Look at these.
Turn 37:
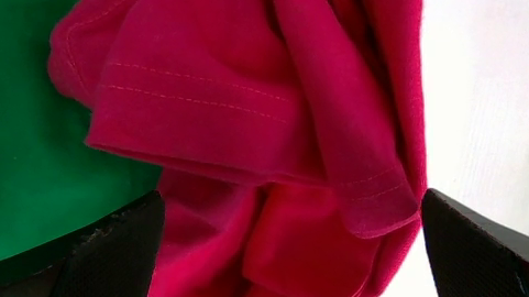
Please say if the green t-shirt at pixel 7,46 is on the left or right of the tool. left
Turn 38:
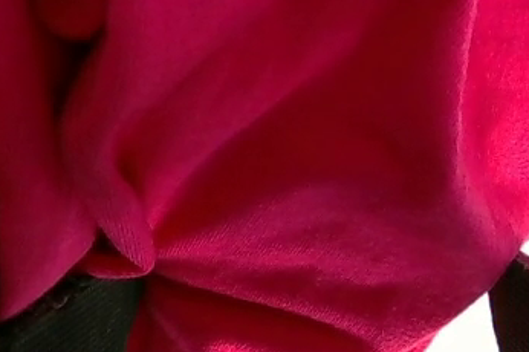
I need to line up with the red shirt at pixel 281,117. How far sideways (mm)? left 4 mm
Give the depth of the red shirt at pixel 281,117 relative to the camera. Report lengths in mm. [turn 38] around 101 mm
